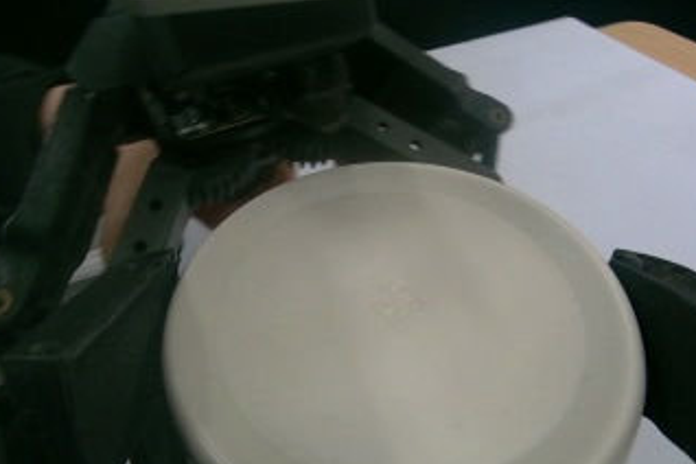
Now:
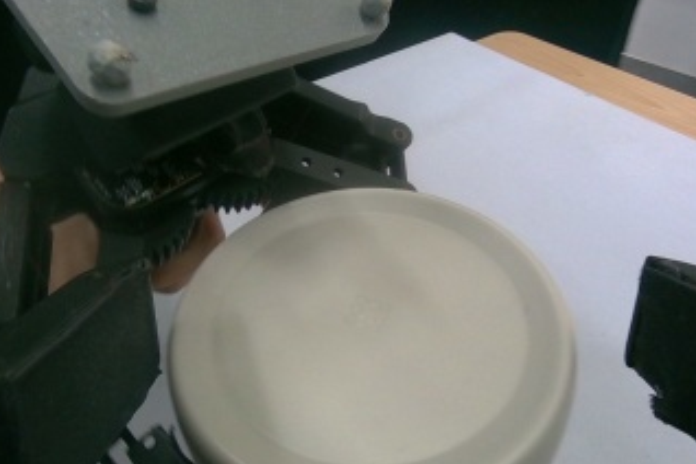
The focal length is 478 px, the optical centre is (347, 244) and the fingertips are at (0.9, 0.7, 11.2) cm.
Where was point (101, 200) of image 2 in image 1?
[158, 124]
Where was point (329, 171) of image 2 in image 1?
[406, 142]
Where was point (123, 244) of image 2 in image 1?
[172, 174]
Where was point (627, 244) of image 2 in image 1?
out of view
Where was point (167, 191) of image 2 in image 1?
[223, 127]
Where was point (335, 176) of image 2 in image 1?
[412, 148]
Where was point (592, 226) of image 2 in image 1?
out of view
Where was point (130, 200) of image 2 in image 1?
[183, 129]
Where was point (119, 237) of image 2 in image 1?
[169, 167]
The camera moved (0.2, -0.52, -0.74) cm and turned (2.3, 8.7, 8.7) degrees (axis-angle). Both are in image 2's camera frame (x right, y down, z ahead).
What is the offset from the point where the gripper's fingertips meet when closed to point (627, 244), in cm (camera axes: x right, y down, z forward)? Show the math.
In image 1: out of view, so can't triangulate
Depth by eye ≈ 31.1 cm
Right of the camera ≈ 18.4 cm
Down from the camera ≈ 0.0 cm
From the fingertips = (right, down, depth) - fingertips = (18.4, 0.0, 31.1) - (0.9, 0.7, 11.2) = (17.5, -0.7, 19.9) cm
If I closed now, would that point be between the fingertips? no
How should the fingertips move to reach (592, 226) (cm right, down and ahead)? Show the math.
In image 1: out of view, so can't triangulate
Depth by eye ≈ 32.5 cm
Right of the camera = (x - centre x) × depth / focal length = (592 - 347) × 32.5 / 478 = 16.7 cm
Down from the camera = (y - centre y) × depth / focal length = (226 - 244) × 32.5 / 478 = -1.2 cm
From the fingertips = (right, down, depth) - fingertips = (16.7, -1.2, 32.5) - (0.9, 0.7, 11.2) = (15.8, -1.9, 21.3) cm
If I closed now, would that point be between the fingertips? no
